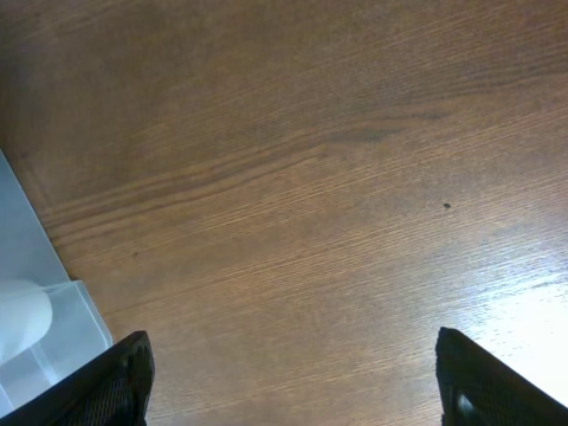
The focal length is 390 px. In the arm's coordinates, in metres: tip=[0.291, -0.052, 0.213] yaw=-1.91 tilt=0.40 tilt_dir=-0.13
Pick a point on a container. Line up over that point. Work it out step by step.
Container: pixel (13, 317)
Spot straight below the gripper: (309, 243)
Gap right in the image ≈ -0.230 m
Gap up in the image ≈ -0.058 m
Image right, in the arm's axes = (cos(yaw), sin(yaw)) = (cos(-1.91), sin(-1.91)) = (-0.333, -0.943)
Image up, in the arm's axes = (-sin(yaw), cos(yaw)) = (0.943, -0.333)
Move = gap right × image right + gap up × image up = -0.230 × (-0.333, -0.943) + (-0.058) × (0.943, -0.333) = (0.022, 0.236) m
New position = tip + move = (0.291, -0.052) + (0.022, 0.236) = (0.313, 0.184) m
Length of the move = √(0.022² + 0.236²) = 0.237 m
Lined up to begin with (within 0.02 m)? 0.237 ≥ 0.02, so no
